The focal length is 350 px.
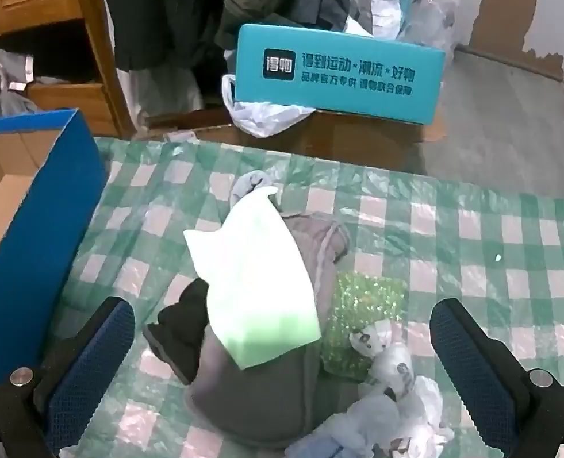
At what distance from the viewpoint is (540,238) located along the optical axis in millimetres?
354

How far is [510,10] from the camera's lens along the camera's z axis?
1.116 metres

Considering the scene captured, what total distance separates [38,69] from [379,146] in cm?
105.9

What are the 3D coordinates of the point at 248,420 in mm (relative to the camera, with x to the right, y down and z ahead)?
(-27, 153, 253)

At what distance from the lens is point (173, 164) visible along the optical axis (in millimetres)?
412

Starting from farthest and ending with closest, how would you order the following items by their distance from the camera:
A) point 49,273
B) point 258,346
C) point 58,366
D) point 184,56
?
point 184,56
point 49,273
point 258,346
point 58,366

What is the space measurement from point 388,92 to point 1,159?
0.636 metres

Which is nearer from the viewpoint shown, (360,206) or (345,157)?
(360,206)

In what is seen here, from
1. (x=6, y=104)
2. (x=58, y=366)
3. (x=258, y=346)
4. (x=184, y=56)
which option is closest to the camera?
(x=58, y=366)

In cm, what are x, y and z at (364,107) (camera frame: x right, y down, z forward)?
(13.8, -20.2, 55.7)

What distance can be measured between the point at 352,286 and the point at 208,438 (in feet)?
0.636

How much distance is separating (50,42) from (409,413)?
4.261 ft

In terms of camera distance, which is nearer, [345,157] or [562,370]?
[562,370]

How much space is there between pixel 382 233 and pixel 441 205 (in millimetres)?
82

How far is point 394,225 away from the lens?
15.00 inches

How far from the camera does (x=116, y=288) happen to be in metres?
0.322

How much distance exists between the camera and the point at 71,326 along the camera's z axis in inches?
12.05

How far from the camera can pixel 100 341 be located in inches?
3.23

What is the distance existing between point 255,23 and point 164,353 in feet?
1.619

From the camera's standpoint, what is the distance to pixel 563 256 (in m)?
0.335

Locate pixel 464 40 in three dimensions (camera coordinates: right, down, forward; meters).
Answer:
(0.863, -0.871, 1.335)

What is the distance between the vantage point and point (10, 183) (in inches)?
16.86
